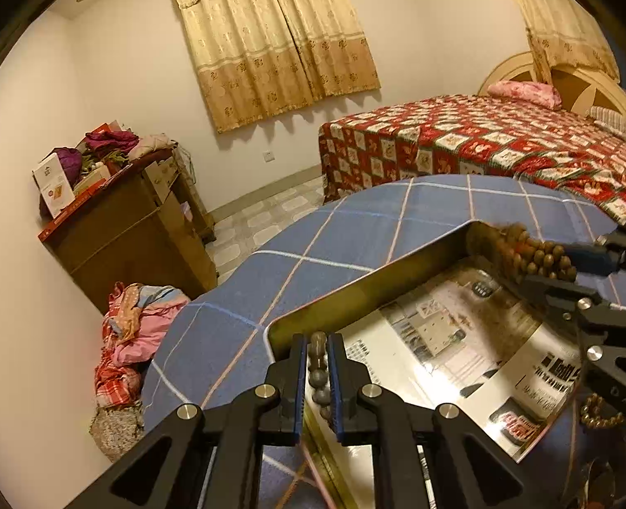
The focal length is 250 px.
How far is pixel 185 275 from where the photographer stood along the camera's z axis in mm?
1027

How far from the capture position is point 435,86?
2.165 metres

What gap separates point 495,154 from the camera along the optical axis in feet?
1.409

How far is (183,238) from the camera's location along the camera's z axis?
1.062 metres

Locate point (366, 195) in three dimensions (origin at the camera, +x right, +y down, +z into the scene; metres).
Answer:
(0.076, -0.085, 0.351)

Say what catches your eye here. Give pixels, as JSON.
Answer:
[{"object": "thin dark strand", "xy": [318, 377]}]

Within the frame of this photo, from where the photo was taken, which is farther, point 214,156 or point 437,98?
point 214,156

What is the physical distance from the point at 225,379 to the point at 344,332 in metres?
0.103

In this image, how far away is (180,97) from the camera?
1.521 m

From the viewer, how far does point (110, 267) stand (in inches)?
33.73

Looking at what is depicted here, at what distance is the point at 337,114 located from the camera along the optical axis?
2.075m

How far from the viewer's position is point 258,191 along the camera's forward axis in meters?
2.178

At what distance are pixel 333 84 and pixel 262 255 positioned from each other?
2.119 m

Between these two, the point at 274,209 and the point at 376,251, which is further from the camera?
the point at 274,209

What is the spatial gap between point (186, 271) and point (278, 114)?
1.565 metres

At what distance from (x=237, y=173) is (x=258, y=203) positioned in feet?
1.090

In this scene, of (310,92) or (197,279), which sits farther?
(310,92)

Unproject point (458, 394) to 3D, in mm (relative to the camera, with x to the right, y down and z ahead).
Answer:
(94, 88, 126)
